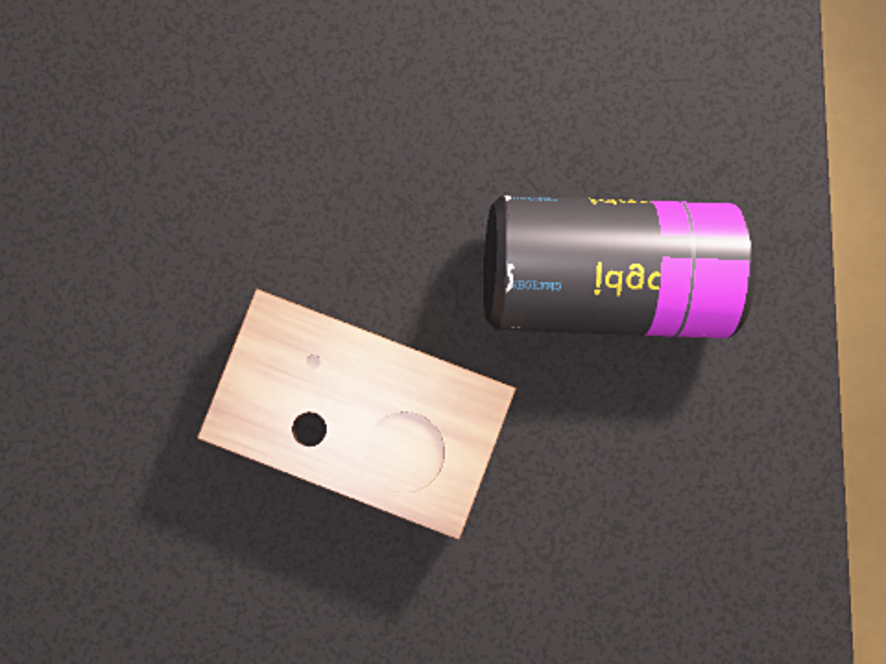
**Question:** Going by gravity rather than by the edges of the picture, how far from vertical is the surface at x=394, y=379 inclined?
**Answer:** Approximately 90°

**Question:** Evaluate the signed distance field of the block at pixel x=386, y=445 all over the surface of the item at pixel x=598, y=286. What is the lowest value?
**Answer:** Approximately 2.4 cm

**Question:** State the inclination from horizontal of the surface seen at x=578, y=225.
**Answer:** Approximately 27°

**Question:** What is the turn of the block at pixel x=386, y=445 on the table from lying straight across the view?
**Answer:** Approximately 21°

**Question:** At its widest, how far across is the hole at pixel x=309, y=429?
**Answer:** Approximately 1.7 cm

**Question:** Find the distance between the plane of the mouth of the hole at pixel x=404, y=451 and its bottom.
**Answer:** Approximately 0.4 cm

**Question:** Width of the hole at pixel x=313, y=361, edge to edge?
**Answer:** Approximately 0.7 cm

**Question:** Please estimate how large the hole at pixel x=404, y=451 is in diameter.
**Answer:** Approximately 3.9 cm

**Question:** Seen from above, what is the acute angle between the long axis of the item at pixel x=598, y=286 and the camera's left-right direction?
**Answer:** Approximately 2°

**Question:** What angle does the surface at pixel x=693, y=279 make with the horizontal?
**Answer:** Approximately 16°

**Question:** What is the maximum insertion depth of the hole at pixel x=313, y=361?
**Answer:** Approximately 0.4 cm

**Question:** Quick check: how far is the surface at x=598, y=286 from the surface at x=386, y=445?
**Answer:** Approximately 12.6 cm

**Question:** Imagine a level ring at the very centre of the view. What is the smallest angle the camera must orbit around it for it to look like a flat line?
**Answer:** Approximately 83°

